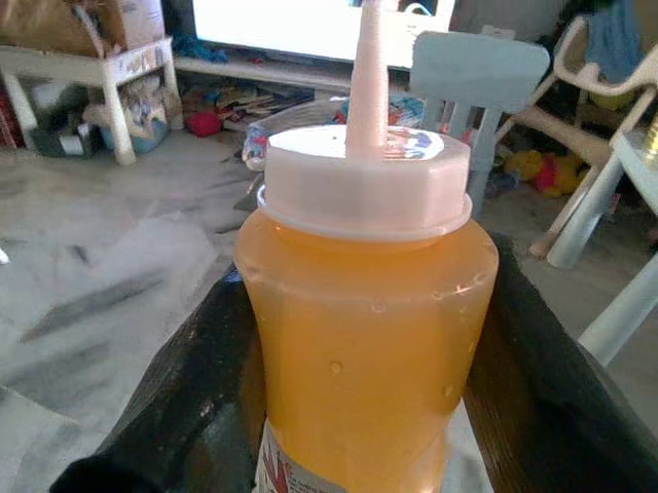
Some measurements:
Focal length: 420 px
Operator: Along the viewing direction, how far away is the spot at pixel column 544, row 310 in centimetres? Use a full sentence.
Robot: From where the picture was taken, the spot at pixel column 544, row 310 is about 6.4 cm away.
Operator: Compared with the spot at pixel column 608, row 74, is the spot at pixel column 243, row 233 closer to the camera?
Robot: Yes
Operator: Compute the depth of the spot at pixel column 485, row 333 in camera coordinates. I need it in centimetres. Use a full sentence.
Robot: The spot at pixel column 485, row 333 appears at a camera distance of 7.2 cm.
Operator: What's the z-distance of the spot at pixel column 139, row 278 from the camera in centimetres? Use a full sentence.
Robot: The camera sees the spot at pixel column 139, row 278 at a depth of 113.3 cm.
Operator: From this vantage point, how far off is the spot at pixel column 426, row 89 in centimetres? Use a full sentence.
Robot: In this image, the depth of the spot at pixel column 426, row 89 is roughly 120.9 cm.
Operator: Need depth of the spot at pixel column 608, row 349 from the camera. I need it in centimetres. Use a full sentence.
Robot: From the lens, the spot at pixel column 608, row 349 is about 93.4 cm away.
